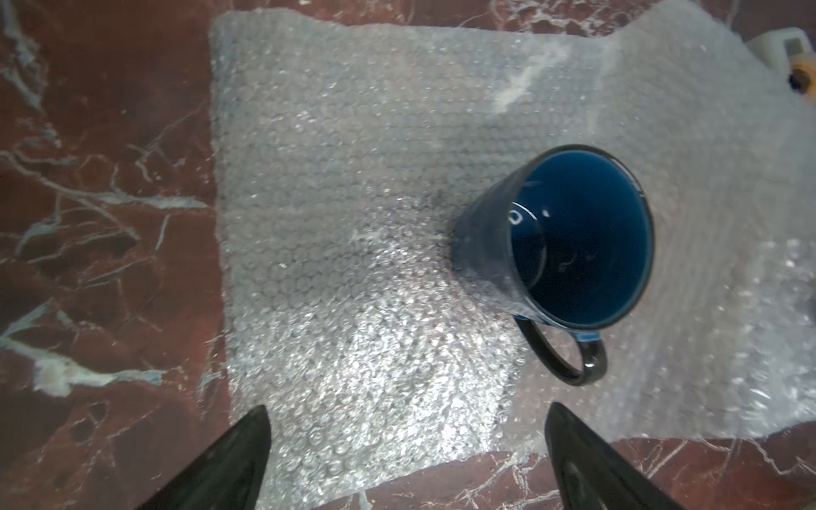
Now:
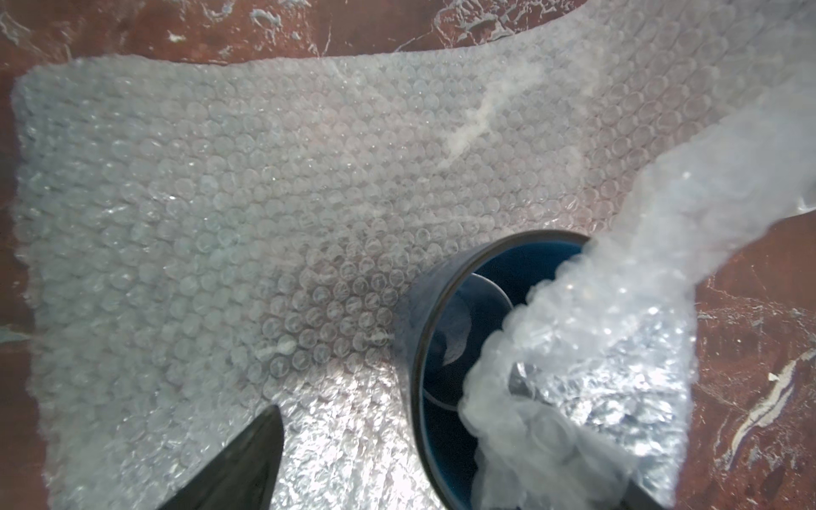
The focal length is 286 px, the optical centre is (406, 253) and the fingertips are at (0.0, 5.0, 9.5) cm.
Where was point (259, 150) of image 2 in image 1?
[369, 91]
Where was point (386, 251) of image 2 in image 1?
[452, 178]
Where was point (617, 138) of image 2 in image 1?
[621, 111]
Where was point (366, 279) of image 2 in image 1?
[437, 196]
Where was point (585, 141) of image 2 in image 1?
[596, 111]
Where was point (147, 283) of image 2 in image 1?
[291, 175]
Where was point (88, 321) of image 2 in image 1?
[252, 195]
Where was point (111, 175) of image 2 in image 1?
[275, 94]
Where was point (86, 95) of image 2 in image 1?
[262, 36]
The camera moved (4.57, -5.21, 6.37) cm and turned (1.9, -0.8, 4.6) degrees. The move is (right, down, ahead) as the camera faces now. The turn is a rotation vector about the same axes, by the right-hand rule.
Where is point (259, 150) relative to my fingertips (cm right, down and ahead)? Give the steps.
Match in image 1: (369, 91)
Lens distortion: small
Corrected for the turn = (369, 91) rotated by (-1.9, 0.8, -4.6) degrees = (361, 107)
Disparity in x = 361 - 259 = 102 px
Pixels from centre = 361 - 406 = -45 px
Depth = (focal length * move right - pixels from centre * move ahead) / disparity = (286 * 4.57 - (-45) * 6.37) / 102 = (1307.02 - (-286.65)) / 102 = 1593.67 / 102 = 15.6 cm
Right of the camera ≈ -8.0 cm
Down from the camera ≈ -5.3 cm
Offset = (right, down, depth) - fingertips = (-8.0, -5.3, 15.6) - (0.0, 5.0, 9.5) = (-8.0, -10.3, 6.1) cm
Would the fingertips close on that exact spot? no
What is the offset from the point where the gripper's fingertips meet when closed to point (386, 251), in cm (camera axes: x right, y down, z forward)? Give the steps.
Match in image 1: (452, 178)
Lens distortion: small, but non-square pixels can throw off triangulation
Depth ≈ 16.7 cm
Right of the camera = (x - centre x) * depth / focal length = (386 - 406) * 16.7 / 286 = -1.2 cm
Down from the camera = (y - centre y) * depth / focal length = (251 - 253) * 16.7 / 286 = -0.1 cm
Offset = (right, down, depth) - fingertips = (-1.2, -0.1, 16.7) - (0.0, 5.0, 9.5) = (-1.2, -5.1, 7.2) cm
Would the fingertips close on that exact spot? no
